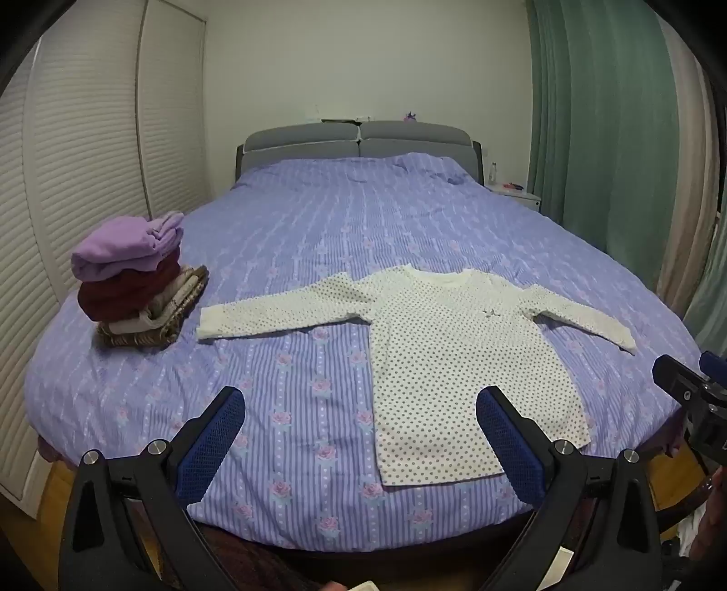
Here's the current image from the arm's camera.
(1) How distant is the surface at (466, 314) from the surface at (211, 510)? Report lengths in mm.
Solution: About 445 millimeters apart.
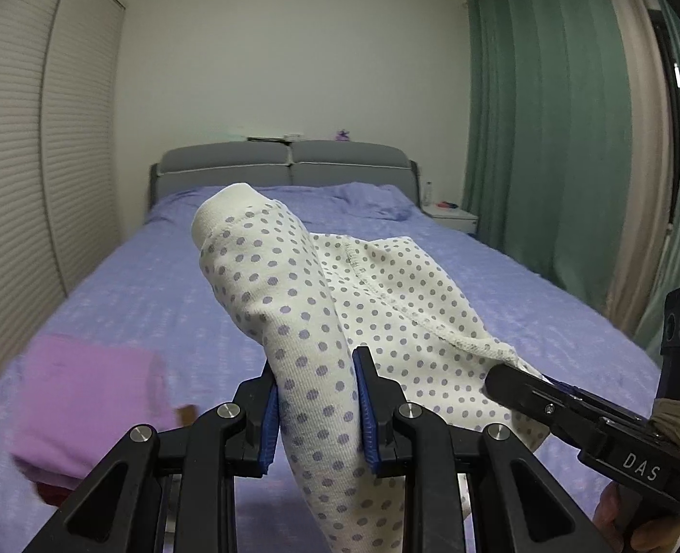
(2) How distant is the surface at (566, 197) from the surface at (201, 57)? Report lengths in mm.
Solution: About 2617 millimeters apart.
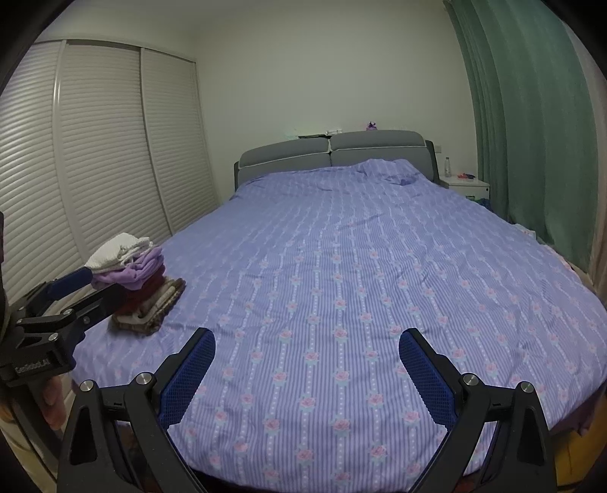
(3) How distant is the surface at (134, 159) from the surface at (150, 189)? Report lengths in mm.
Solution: About 313 millimeters apart.
